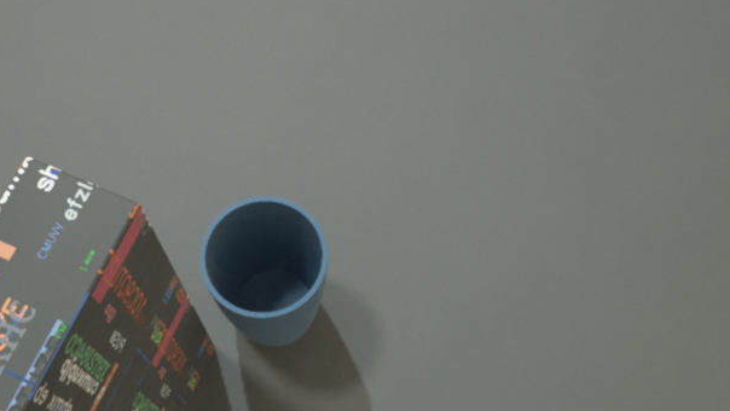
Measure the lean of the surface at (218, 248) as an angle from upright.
2°.

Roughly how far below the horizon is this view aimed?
68°.

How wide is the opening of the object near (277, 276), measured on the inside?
5.7 cm.

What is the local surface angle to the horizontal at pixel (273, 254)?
83°.

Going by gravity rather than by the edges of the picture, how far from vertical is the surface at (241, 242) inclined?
4°.

